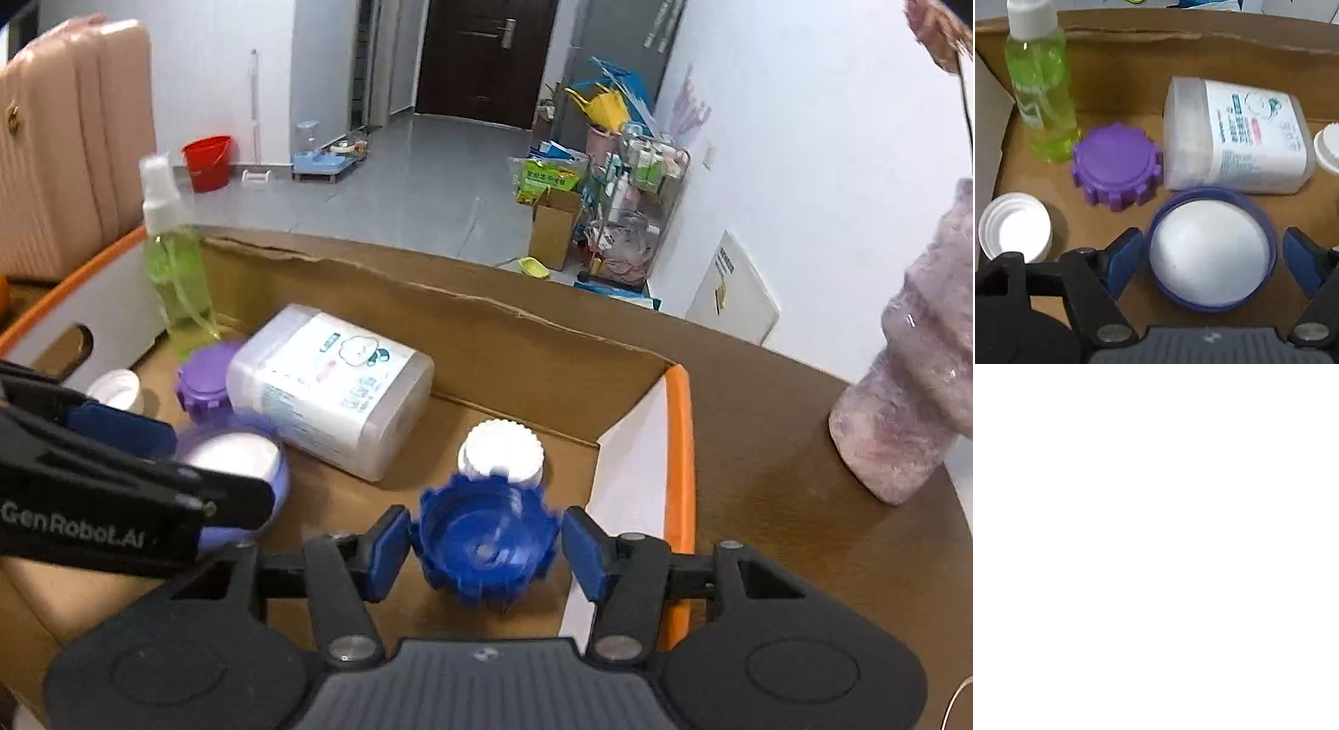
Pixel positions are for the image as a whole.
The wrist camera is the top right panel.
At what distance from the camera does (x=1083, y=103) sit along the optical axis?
0.715 ft

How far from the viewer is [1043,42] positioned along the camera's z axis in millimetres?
137

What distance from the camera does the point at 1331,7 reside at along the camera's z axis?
811 mm

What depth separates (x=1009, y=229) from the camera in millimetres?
167

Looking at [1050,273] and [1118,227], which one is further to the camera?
[1118,227]

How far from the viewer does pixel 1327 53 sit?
189 mm

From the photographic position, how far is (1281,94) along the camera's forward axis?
19.7 centimetres

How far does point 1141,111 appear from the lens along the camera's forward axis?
22.7 centimetres

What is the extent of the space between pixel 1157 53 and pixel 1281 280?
0.150 m

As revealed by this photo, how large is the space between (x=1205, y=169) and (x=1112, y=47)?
0.088 meters

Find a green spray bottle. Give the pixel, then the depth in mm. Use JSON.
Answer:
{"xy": [1042, 103], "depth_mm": 162}

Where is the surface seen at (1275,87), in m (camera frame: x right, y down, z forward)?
(0.079, -0.064, 0.212)

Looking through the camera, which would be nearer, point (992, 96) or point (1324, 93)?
point (992, 96)

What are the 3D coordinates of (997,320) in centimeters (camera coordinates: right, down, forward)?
(-3.5, 3.0, 6.3)

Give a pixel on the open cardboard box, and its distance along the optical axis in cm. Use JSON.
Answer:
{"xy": [1171, 39], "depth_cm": 18.2}

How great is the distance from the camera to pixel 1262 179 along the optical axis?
180 millimetres

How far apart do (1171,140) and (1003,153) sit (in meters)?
0.110

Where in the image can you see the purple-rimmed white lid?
(1212,250)

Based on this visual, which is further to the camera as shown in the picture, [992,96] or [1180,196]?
[992,96]

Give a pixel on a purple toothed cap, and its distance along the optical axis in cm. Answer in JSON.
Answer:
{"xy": [1116, 173], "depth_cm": 18.5}

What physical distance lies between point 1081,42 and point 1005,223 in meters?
0.108

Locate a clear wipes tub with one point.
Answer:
[1239,143]
